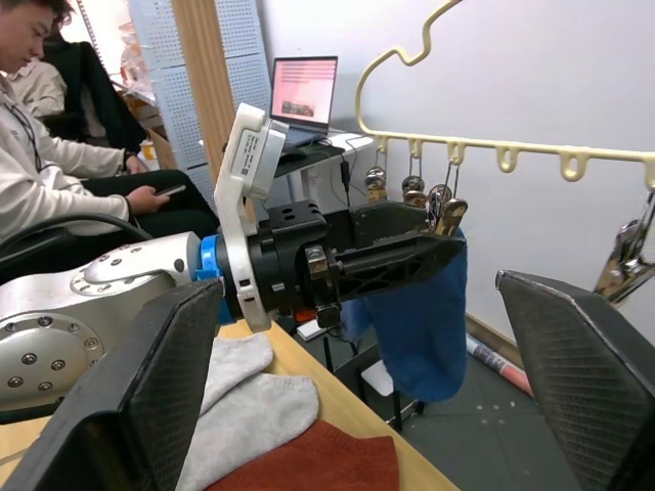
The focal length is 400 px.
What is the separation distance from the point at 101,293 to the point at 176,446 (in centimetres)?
13.4

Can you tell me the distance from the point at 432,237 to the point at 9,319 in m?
0.194

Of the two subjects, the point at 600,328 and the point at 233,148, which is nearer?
the point at 600,328

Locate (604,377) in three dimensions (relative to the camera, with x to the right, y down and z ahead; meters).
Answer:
(0.046, 0.023, 0.066)

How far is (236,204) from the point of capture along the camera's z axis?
7.80 inches

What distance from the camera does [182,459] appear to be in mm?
77

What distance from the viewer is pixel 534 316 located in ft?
0.291

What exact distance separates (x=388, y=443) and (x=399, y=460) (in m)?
0.015

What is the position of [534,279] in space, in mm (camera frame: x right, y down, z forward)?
(50, 9, 95)

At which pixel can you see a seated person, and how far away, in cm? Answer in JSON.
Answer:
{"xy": [40, 134], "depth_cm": 97.1}

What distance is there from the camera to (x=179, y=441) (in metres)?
0.075

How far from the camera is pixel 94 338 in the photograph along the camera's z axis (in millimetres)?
183

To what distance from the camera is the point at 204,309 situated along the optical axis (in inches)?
3.55

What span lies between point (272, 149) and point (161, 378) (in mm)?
146

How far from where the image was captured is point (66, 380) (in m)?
0.181

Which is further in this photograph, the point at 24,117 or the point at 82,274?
the point at 24,117

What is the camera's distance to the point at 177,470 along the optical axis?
0.074 meters

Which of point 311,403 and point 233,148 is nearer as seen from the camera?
point 233,148

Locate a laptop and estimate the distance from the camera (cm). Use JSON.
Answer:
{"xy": [302, 88], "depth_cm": 129.0}
